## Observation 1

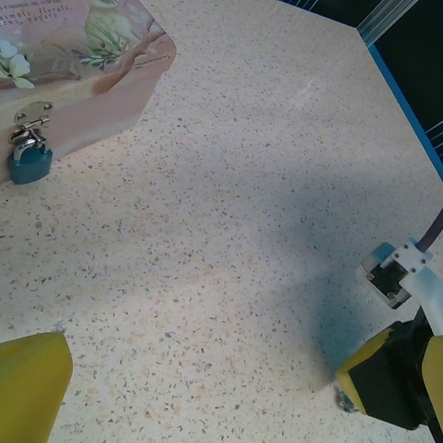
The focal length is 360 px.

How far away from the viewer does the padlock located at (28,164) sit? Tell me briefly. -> Roughly 8.7 inches.
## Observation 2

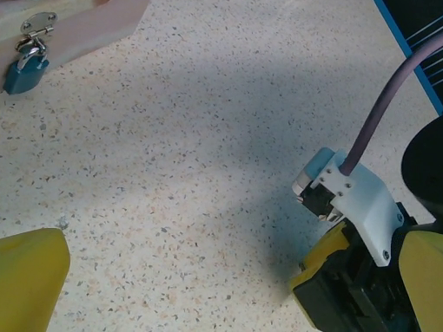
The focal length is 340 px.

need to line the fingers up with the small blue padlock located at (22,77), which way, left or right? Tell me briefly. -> Easy: left.
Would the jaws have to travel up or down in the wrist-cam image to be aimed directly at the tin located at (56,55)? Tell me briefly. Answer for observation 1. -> That's a move up.
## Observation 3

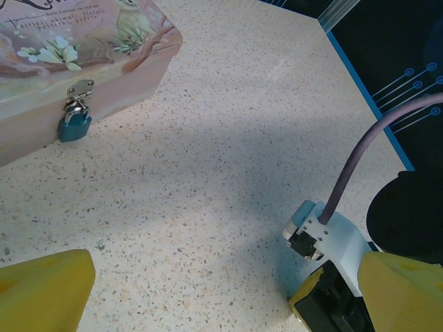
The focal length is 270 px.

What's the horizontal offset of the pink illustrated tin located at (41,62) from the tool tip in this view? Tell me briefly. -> Roughly 5.0 inches to the left for the pink illustrated tin located at (41,62).
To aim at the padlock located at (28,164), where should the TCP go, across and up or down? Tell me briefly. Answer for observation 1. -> 5.3 inches to the left and 0.1 inches up, roughly.
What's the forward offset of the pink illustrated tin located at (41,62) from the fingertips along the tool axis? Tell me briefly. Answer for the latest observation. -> Approximately 4.9 inches.
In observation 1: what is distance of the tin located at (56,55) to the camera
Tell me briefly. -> Roughly 8.1 inches.
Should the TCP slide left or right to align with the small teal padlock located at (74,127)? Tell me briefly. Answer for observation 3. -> The answer is left.
